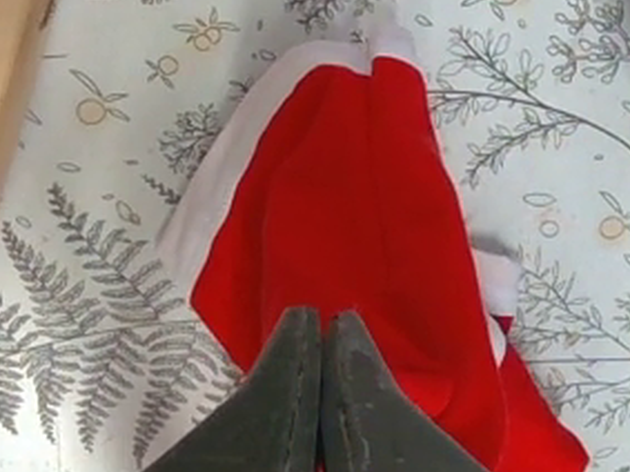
[request] What's the camera's distance to the spot at <130, 459>?
[reply] 33.4 cm
[request] ok so the spot at <350, 397> and the spot at <571, 199>, which one is further away from the camera in this shot
[reply] the spot at <571, 199>
[request] Has the spot at <622, 70> got more than 73 cm of space between it and the camera? (Y/N)
[reply] N
[request] Check whether the distance from the camera to the spot at <484, 279> exceeds 60 cm. (Y/N)
[reply] N
[request] Where along the depth axis is the spot at <372, 45>, counting from the camera?
[reply] 30.2 cm
[request] What's the depth of the spot at <533, 468> in this frame?
[reply] 30.9 cm
[request] What distance separates the spot at <622, 70> from the spot at <533, 468>?
[reply] 13.3 cm
